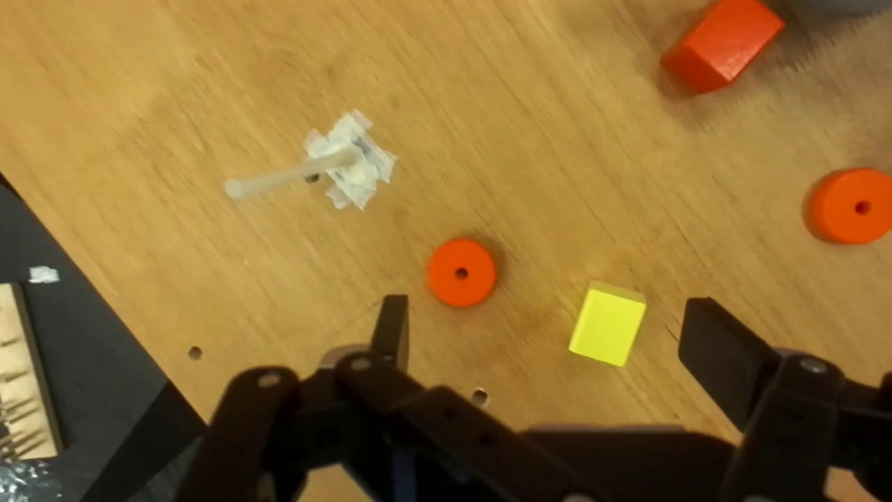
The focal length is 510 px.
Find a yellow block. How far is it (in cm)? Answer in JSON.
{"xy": [607, 323], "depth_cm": 25.0}
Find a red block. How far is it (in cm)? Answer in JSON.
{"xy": [725, 45], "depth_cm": 21.8}
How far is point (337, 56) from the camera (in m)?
0.27
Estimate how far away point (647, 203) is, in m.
0.27
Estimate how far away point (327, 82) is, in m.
0.27
